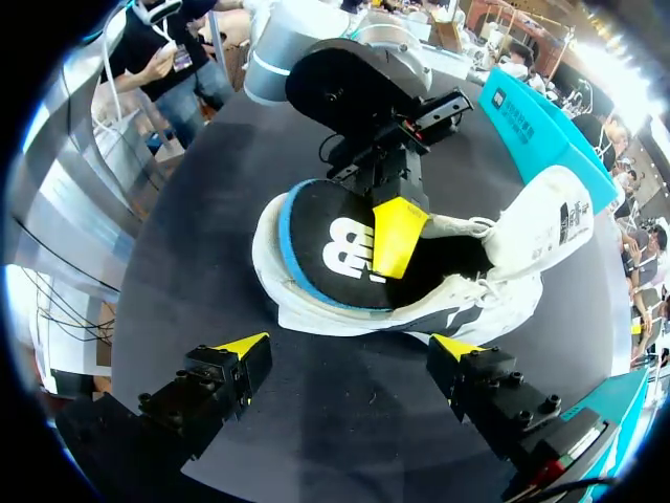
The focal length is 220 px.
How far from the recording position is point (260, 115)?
328 millimetres

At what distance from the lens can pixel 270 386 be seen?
6.75 inches

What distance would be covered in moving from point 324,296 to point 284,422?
158 mm

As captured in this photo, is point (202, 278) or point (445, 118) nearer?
point (445, 118)

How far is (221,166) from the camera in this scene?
27.2 centimetres

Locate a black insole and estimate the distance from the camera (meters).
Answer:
(331, 252), 0.100 meters

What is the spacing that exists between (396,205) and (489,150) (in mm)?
392

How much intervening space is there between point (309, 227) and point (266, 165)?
9.23 inches

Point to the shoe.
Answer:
[491,289]

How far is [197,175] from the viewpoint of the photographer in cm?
26.3

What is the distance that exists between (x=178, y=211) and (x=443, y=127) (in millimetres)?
327

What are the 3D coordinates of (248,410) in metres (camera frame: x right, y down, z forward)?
(-0.098, 0.147, 0.158)

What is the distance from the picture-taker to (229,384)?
6.1 centimetres

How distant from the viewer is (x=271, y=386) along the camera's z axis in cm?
17.1

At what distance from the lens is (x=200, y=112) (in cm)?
66.4

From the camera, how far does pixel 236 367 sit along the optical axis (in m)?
0.069

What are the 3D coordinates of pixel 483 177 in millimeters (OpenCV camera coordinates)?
(220, -133, 299)

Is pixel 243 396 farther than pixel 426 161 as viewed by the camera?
No

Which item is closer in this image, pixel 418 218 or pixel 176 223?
pixel 418 218
